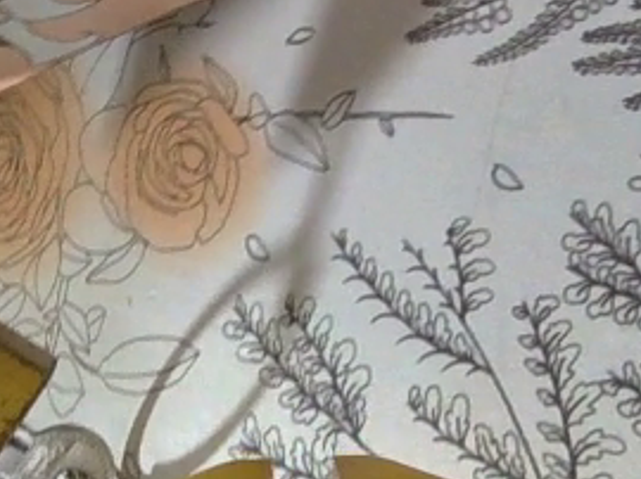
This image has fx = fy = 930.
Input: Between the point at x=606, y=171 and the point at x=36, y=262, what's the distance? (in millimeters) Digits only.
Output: 97
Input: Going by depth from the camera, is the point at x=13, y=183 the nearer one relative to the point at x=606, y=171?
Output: Nope
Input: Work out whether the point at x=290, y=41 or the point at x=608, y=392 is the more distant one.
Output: point at x=290, y=41
